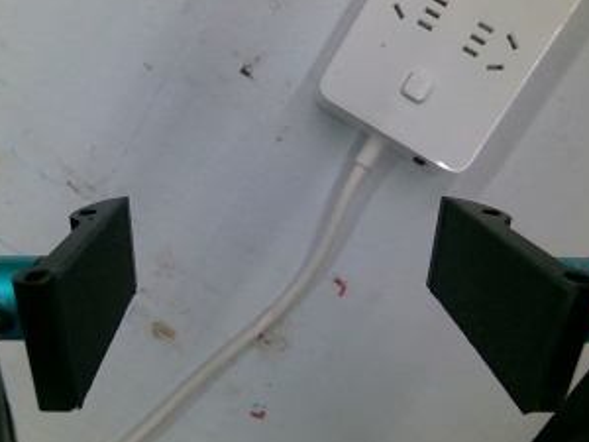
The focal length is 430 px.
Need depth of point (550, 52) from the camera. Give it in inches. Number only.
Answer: 9.6
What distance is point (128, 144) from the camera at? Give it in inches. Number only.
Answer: 9.7
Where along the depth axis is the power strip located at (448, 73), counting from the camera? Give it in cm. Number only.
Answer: 21.6
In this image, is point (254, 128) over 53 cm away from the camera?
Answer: Nope.
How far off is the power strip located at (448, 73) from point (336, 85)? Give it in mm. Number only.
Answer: 54
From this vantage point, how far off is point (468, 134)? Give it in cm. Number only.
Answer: 21.9
